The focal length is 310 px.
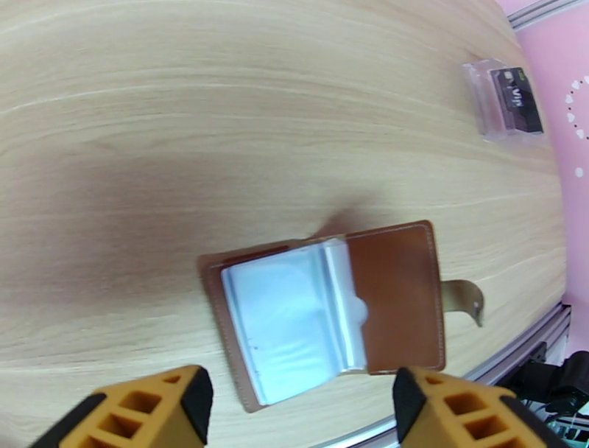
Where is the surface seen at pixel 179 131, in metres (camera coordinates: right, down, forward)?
(-0.077, -0.063, 0.181)

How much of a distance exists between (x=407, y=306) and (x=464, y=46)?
0.386 m

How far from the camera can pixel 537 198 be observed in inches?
14.95

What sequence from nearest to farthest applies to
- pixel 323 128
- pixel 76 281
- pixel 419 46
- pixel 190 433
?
pixel 190 433 → pixel 76 281 → pixel 323 128 → pixel 419 46

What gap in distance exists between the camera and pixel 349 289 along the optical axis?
20.6 cm

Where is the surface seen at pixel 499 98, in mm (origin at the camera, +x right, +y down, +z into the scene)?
(264, -172, 310)

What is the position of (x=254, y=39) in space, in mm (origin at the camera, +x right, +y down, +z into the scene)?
(-35, -148, 205)

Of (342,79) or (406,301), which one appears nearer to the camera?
(406,301)

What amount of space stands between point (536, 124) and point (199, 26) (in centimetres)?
38.9

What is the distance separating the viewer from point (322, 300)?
0.662 feet

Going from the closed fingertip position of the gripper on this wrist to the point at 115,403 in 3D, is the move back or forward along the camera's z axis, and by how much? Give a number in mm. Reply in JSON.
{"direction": "back", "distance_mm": 31}

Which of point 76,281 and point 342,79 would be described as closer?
point 76,281

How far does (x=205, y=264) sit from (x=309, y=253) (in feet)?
0.219

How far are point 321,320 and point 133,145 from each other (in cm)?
16.7

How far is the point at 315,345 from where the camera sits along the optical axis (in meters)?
0.197

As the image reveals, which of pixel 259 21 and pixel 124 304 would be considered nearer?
pixel 124 304

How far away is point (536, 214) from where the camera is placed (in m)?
0.373

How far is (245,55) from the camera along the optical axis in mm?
202

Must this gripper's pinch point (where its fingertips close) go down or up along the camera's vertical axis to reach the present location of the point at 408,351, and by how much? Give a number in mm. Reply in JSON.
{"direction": "down", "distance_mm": 30}

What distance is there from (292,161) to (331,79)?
0.273 ft

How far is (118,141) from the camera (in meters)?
0.165

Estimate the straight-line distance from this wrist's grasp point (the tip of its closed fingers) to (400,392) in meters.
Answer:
0.031

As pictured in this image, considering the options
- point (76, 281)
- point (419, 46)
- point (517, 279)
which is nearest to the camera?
point (76, 281)

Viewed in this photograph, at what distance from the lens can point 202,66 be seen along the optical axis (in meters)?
0.188

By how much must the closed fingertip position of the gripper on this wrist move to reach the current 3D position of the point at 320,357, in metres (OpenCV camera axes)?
(0.012, 0.038, 0.107)

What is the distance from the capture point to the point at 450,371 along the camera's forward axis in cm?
26.7

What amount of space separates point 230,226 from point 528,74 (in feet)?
2.250
